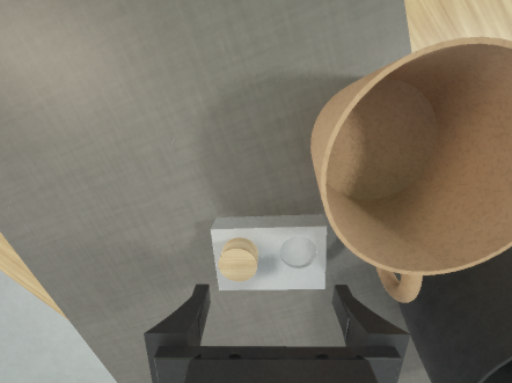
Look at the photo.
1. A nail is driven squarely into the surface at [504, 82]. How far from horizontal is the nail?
Around 4°.
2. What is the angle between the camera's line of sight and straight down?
Around 20°.
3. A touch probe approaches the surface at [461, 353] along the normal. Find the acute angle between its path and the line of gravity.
Around 88°.
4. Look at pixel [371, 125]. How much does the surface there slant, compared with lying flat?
Around 0°.
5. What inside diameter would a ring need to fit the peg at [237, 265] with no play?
Around 0.03 metres.
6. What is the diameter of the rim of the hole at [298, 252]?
Around 0.03 metres.
